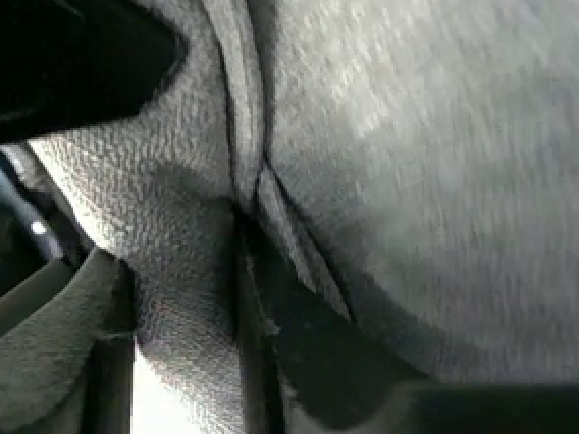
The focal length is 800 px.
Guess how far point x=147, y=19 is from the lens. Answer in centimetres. From the lens, point x=147, y=19 is about 9.4 centimetres away.
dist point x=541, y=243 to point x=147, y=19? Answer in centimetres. distance from point x=541, y=243 to point x=147, y=19 is roughly 5.1 centimetres
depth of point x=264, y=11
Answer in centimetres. From the viewpoint of this photo, point x=264, y=11 is 10.1 centimetres away.
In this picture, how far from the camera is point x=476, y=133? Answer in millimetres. Along the camera's viewing axis, point x=476, y=133 is 79 millimetres out.
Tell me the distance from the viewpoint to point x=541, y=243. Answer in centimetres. From the viewpoint of this photo, point x=541, y=243 is 8.2 centimetres away.
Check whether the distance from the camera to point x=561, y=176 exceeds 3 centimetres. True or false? true
